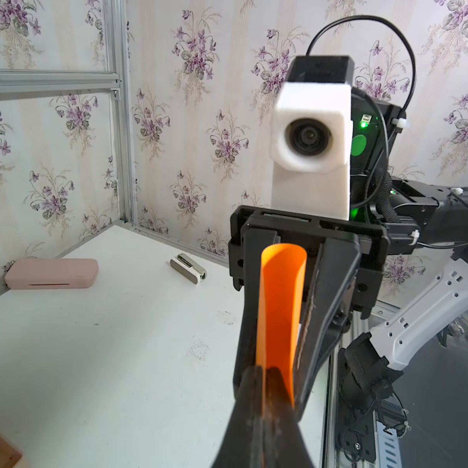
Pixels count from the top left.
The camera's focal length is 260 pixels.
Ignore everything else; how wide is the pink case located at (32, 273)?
Close to 7.0 centimetres.
